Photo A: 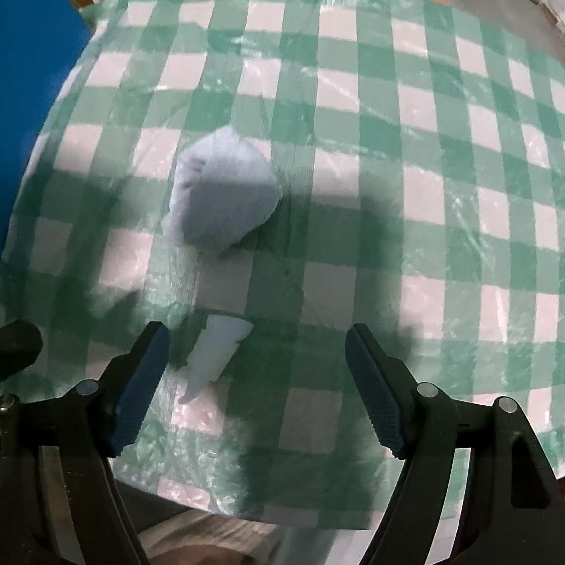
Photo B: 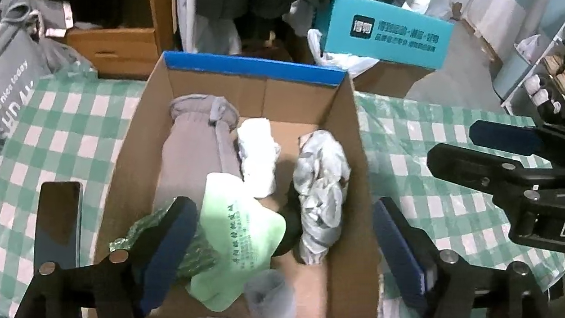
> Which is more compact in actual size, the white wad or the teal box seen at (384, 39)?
the white wad
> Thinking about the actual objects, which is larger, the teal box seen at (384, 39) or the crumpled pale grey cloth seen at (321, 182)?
the teal box
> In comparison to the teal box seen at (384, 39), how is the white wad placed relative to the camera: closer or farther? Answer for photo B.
closer
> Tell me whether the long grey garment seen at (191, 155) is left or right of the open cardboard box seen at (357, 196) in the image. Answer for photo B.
left
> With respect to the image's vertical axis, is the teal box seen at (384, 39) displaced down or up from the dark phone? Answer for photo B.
up
